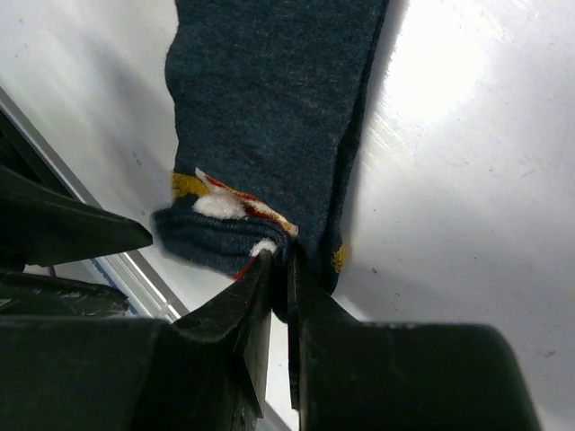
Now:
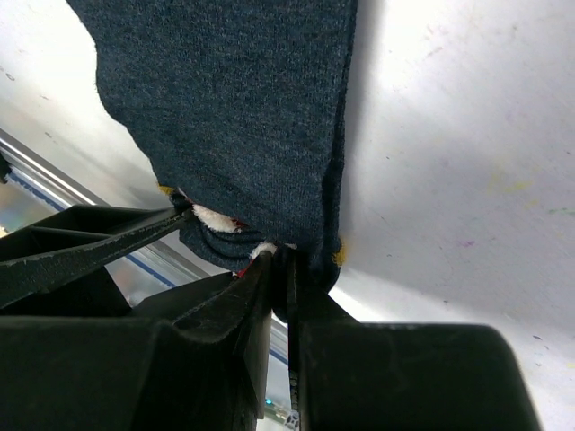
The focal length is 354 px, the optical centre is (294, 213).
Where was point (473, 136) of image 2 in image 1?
[559, 243]
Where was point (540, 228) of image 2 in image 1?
out of view
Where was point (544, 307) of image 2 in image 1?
out of view
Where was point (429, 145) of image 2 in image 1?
[516, 248]
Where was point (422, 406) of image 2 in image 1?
on the gripper
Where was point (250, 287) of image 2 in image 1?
on the gripper
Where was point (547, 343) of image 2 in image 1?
out of view
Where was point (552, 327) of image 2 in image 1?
out of view
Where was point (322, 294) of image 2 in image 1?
on the gripper
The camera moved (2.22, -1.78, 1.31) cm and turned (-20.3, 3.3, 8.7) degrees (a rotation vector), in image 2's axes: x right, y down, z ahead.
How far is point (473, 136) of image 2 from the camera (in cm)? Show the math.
Match in image 1: (559, 243)
Lens distortion: small
Corrected for the turn = (559, 243) rotated by (20.3, -3.3, -8.7) degrees = (533, 77)
Parallax in x = 533 - 473 = 60 px
Pixels from centre = 533 - 294 = 239 px
Depth = (focal length × move right - pixels from centre × move ahead) / parallax = (354 × 2.22 - 239 × 1.31) / 60 = (785.88 - 313.09) / 60 = 472.79 / 60 = 7.9 cm
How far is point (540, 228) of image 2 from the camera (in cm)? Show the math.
Match in image 1: out of view, so can't triangulate
Estimated depth ≈ 8.6 cm
